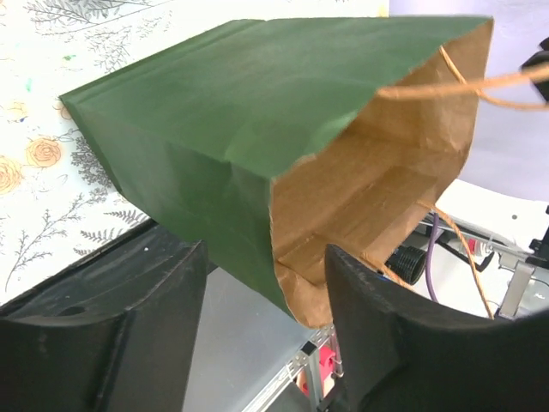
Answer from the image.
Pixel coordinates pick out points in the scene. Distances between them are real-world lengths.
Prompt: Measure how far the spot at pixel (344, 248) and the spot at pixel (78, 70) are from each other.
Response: 27.6 cm

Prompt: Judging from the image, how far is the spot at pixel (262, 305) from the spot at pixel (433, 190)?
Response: 42.9 cm

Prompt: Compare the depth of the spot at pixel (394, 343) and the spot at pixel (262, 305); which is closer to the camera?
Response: the spot at pixel (394, 343)

